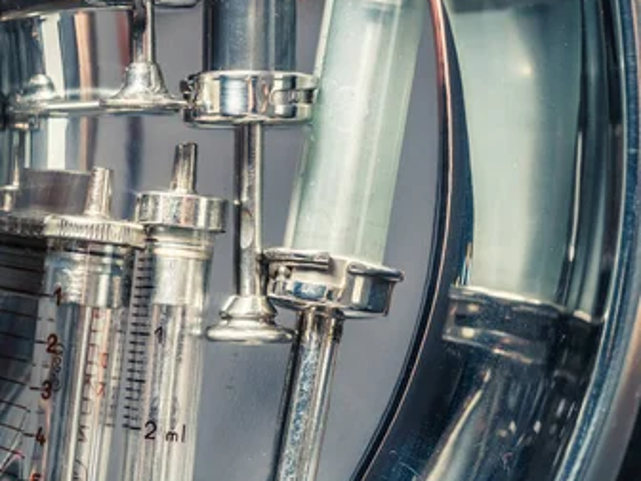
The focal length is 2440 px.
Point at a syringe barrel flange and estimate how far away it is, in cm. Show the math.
Location: (329, 283)
Edges: (269, 273), (392, 292)
Span in pixels = sqrt((392 - 269)**2 + (292 - 273)**2) = 124 px
Physical span ~ 2.1 cm
Distance = focal length * physical span / span in pixels = 2440 * 2.1 / 124 = 41.3 cm
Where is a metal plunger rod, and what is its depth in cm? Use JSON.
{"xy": [302, 426], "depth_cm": 42.5}
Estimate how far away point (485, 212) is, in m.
0.46
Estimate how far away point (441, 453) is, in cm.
45.8
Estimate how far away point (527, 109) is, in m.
0.45
